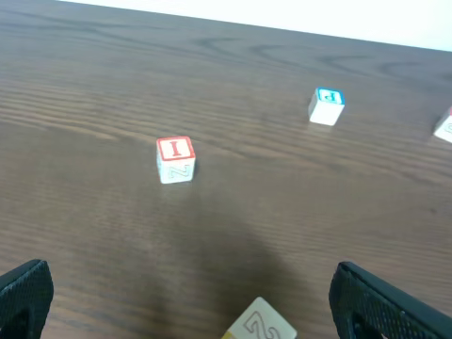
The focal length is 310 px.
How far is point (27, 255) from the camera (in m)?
0.227
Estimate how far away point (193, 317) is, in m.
0.208
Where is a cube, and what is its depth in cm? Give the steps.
Pixel: (174, 146)
Edge pixels: (176, 137), (176, 182)
Size in pixels = 182 - 137 = 45 px
Real size ≈ 4.1 cm
Distance from the camera = focal length * real size / size in pixels = 310 * 4.1 / 45 = 28.2 cm
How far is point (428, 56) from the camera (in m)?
0.523
